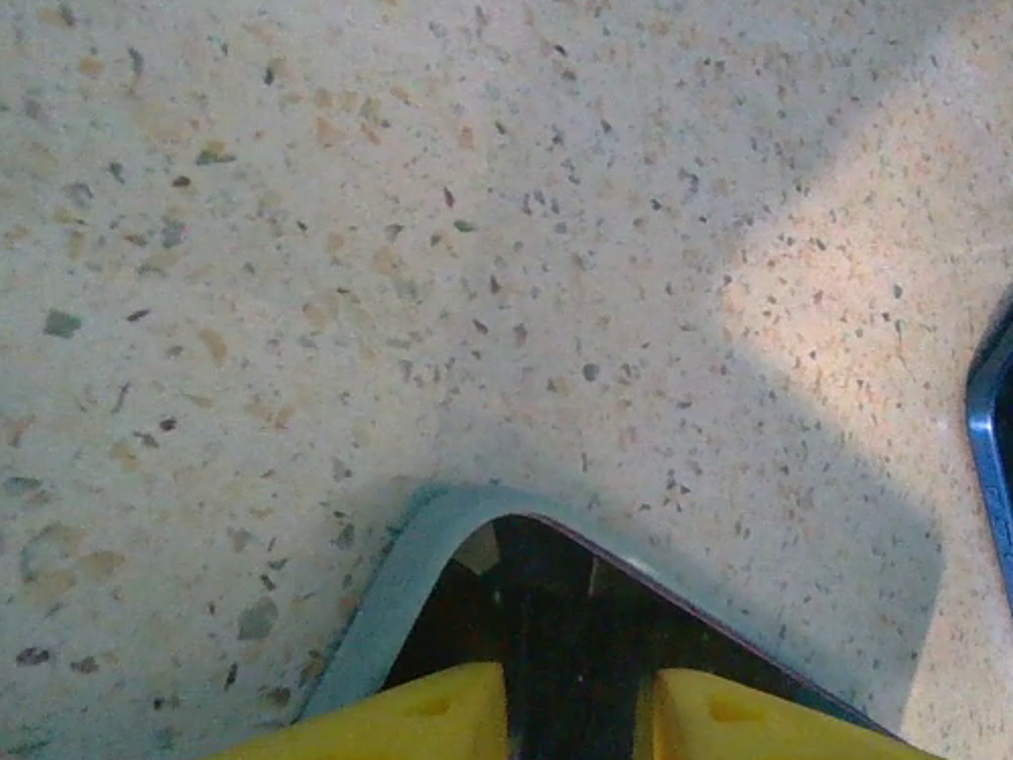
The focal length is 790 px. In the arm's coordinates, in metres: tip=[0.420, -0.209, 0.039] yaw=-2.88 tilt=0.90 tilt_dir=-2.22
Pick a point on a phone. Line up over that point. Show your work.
Phone: pixel (569, 604)
Going straight down, the gripper lands at: (452, 665)
Offset right in the image: about 0.011 m
Offset up in the image: about 0.009 m
Image right, in the arm's axes = (cos(yaw), sin(yaw)) = (cos(-2.88), sin(-2.88)) = (-0.966, -0.259)
Image up, in the arm's axes = (-sin(yaw), cos(yaw)) = (0.259, -0.966)
Move = offset right * image right + offset up * image up = 0.011 * (-0.966, -0.259) + 0.009 * (0.259, -0.966) = (-0.008, -0.012) m
Target = tip + move = (0.420, -0.209) + (-0.008, -0.012) = (0.412, -0.221) m
Distance to move = sqrt((-0.008)^2 + (-0.012)^2) = 0.014 m
Already lined up (within 0.02 m)? 0.014 < 0.02, so yes
